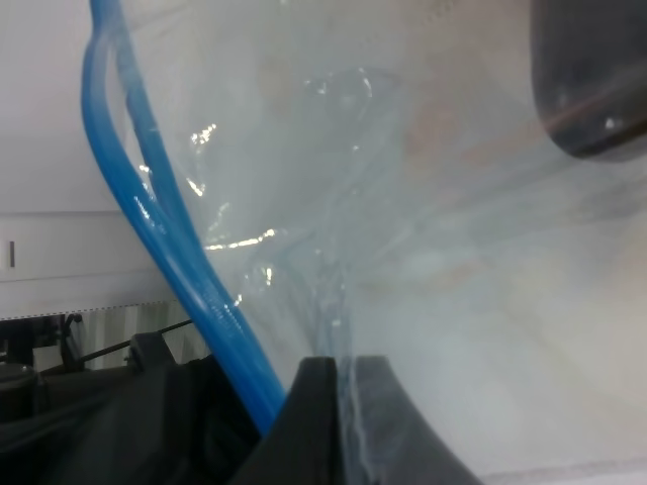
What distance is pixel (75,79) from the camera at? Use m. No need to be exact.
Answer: 0.88
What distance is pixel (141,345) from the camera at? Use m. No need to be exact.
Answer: 0.68
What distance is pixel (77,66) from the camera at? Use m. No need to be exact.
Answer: 0.86
